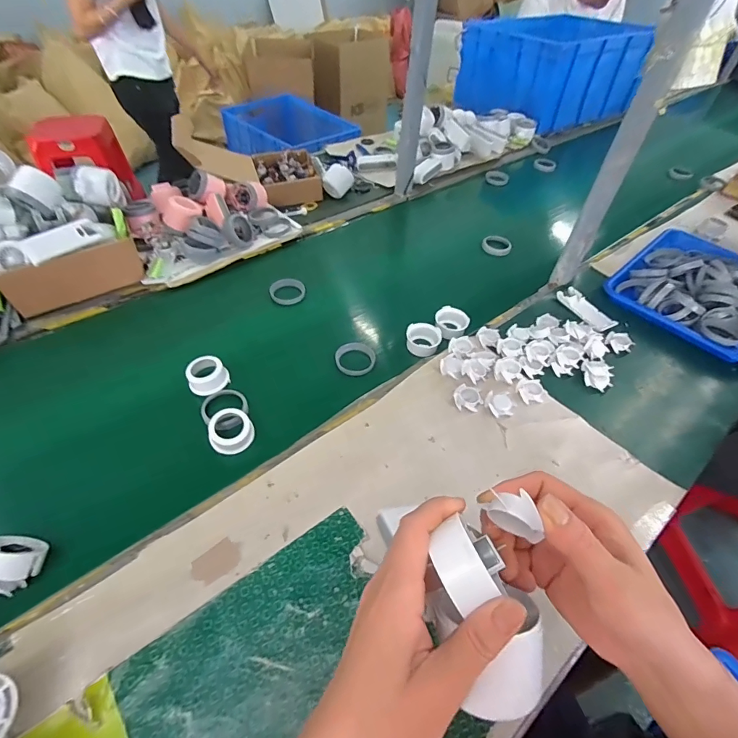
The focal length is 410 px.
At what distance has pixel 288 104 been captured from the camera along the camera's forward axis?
236.2 cm

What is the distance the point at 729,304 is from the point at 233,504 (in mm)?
802

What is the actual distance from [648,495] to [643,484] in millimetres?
14

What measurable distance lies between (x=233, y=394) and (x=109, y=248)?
0.334 meters

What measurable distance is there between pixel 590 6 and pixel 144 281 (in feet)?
6.009

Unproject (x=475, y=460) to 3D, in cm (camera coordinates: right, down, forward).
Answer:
(13.4, 11.5, 51.7)

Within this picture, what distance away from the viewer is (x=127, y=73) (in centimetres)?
147.0

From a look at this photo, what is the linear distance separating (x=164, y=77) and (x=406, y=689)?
1.999 m

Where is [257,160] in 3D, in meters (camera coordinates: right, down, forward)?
(-0.259, -0.484, 0.961)

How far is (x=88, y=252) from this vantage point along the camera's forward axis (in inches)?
25.35

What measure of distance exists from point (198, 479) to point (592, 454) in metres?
0.545

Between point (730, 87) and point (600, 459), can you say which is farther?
point (730, 87)

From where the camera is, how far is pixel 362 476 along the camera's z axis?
488 mm

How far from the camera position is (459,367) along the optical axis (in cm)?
59.5

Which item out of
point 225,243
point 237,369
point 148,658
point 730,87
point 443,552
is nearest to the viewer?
point 443,552

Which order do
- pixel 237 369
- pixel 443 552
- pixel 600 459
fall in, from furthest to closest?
pixel 237 369 > pixel 600 459 > pixel 443 552

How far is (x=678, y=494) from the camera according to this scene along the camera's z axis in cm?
49.2

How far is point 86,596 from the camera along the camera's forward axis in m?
0.390

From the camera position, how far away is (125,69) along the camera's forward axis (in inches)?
57.45

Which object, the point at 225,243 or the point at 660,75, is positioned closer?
the point at 660,75

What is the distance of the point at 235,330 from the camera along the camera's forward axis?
0.688 metres

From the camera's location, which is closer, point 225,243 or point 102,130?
point 225,243

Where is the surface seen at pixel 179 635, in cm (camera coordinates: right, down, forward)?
(-17.2, 24.2, 37.6)
